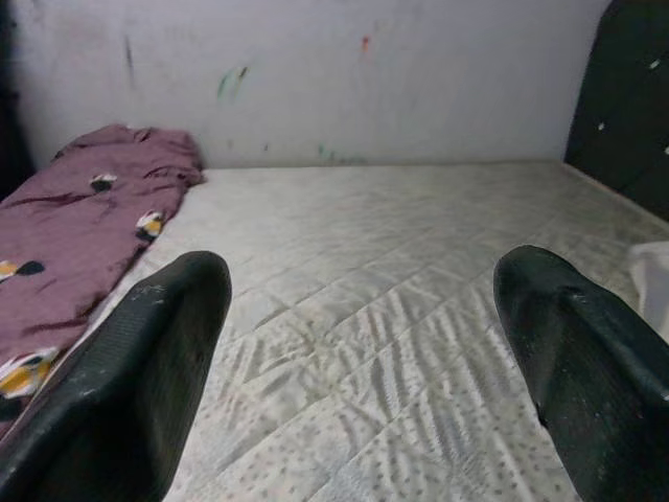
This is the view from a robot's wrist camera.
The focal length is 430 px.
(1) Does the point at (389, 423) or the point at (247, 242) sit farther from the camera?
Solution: I'd go with the point at (247, 242).
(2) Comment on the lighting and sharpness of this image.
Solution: The lighting is dim and the image looks soft and slightly blurry.
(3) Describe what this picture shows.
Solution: Two black gripper fingers extend over a pale, quilted, patterned surface like a mattress, with a purple patterned cloth on the left and a marked, light-coloured wall behind.
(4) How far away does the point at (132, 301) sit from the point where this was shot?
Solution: I'd say 2.8in.
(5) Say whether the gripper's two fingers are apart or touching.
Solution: Apart
